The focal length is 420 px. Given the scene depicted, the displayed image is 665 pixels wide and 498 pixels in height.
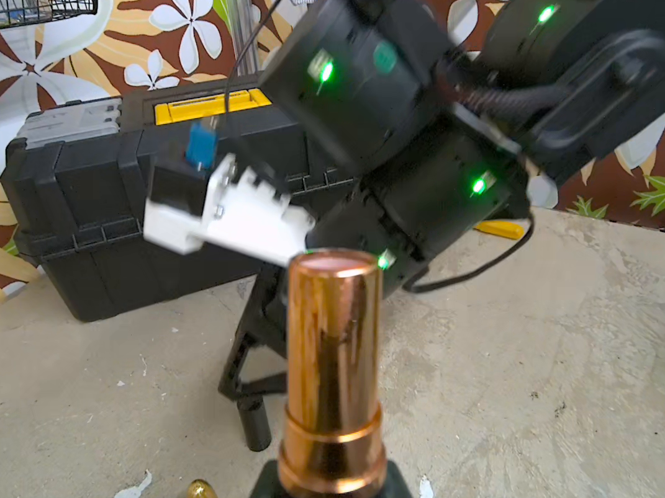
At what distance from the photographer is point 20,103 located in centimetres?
51.7

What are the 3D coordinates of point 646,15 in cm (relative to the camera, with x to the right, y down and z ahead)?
(11.3, -7.9, 15.0)

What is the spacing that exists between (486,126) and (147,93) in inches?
18.03

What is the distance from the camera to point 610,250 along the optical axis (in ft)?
1.69

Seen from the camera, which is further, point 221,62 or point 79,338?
point 221,62

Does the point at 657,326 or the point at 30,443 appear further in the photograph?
the point at 657,326

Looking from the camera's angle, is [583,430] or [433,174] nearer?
[433,174]

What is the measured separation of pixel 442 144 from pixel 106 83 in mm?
587

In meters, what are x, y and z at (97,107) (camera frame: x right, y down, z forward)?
(-0.266, -0.150, 0.474)

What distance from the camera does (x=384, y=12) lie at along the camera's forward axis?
0.16 meters

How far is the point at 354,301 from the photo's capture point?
64 millimetres

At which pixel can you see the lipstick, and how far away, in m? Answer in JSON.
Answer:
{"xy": [333, 360], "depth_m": 0.066}

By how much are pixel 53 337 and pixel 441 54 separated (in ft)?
1.56

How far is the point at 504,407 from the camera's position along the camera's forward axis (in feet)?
1.16

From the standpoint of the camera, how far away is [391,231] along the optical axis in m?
0.21

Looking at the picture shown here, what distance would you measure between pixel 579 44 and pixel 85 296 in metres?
0.47

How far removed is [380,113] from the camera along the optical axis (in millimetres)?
170

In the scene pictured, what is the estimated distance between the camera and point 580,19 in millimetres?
152
